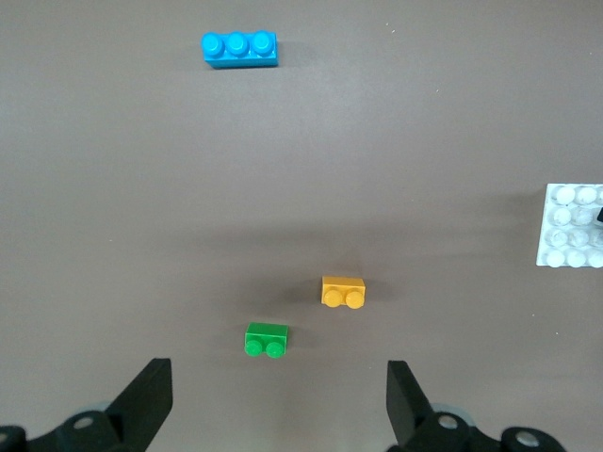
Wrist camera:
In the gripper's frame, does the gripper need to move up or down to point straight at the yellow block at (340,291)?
Down

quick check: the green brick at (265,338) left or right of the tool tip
Left

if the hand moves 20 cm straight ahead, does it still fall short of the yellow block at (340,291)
Yes

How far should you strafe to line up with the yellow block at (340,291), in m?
Right by 0.062 m

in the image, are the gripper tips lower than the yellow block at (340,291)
Yes

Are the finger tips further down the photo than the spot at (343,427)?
No

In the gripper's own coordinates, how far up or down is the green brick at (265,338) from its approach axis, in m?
Down by 0.135 m

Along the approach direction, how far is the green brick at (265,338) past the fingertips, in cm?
About 37.6 cm

